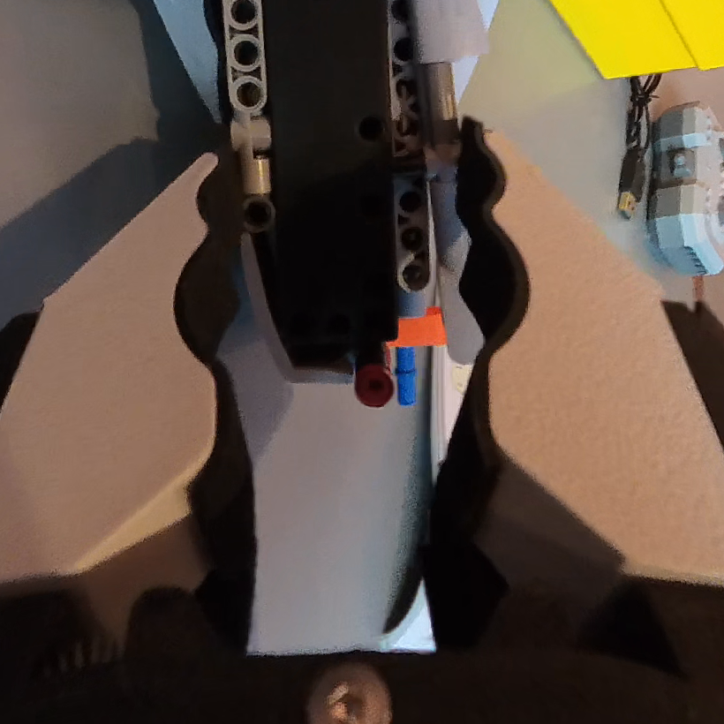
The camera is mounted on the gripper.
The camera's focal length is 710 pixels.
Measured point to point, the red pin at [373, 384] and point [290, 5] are 76mm apart.
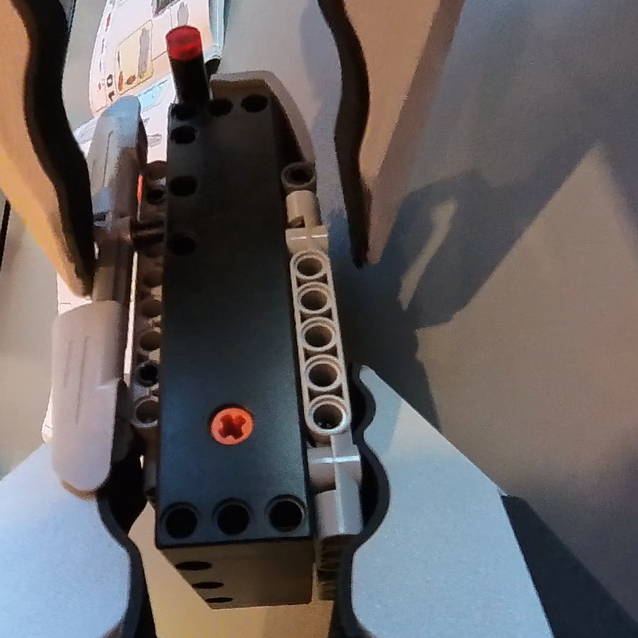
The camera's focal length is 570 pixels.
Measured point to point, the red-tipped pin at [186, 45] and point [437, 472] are 105mm apart.
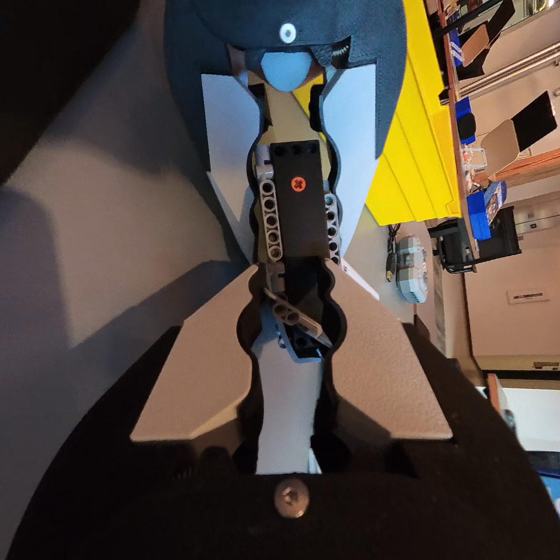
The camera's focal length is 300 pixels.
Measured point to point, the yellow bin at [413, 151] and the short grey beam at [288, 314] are 241mm apart.
